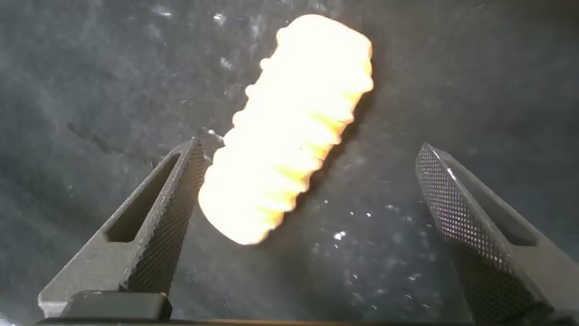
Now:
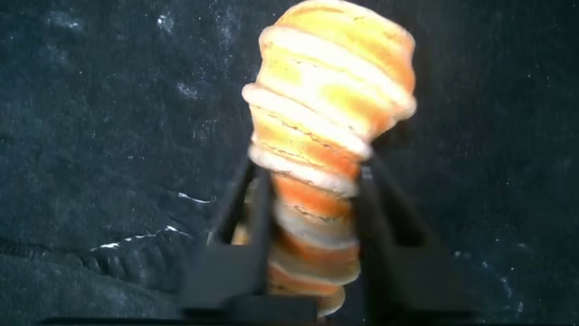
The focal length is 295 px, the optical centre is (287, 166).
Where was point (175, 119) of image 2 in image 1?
[215, 80]
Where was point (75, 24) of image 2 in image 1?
[168, 14]
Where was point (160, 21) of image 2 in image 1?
[217, 17]
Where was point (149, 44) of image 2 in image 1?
[208, 31]
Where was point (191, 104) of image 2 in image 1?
[226, 72]
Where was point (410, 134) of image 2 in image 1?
[365, 112]
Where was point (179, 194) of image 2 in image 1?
[209, 130]
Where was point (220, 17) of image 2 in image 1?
[253, 20]
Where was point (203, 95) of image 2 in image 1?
[235, 67]
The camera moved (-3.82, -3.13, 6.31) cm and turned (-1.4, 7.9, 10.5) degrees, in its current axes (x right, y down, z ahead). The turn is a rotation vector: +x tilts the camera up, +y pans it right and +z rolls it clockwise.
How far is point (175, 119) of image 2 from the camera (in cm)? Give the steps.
Match in image 1: (215, 80)
Lens distortion: small
Corrected for the turn = (215, 80) rotated by (1.4, -7.9, -10.5) degrees = (153, 87)
Disparity in y = 87 - 119 = -32 px
Pixels from centre = 87 - 166 = -79 px
Depth = (focal length × move down - pixels from centre × move ahead) / disparity = (295 × (-3.13) - (-79) × 6.31) / (-32) = (-923.35 - (-498.49)) / (-32) = -424.86 / (-32) = 13.3 cm
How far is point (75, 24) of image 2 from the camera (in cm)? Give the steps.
Match in image 1: (168, 14)
Lens distortion: small
Corrected for the turn = (168, 14) rotated by (1.4, -7.9, -10.5) degrees = (86, 23)
Disparity in x = 86 - 75 = 11 px
Pixels from centre = 86 - 287 = -201 px
Depth = (focal length × move right - pixels from centre × move ahead) / disparity = (295 × (-3.82) - (-201) × 6.31) / 11 = (-1126.9 - (-1268.31)) / 11 = 141.41 / 11 = 12.9 cm
